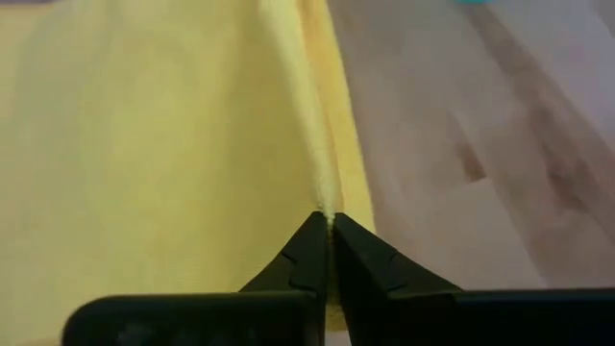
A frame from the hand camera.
The surface at (380, 137) lies at roughly 18.7 cm from the camera.
The photo places the surface at (334, 35) at a depth of 20.7 cm.
The distance from the camera to the surface at (268, 138) is 20.4 cm.
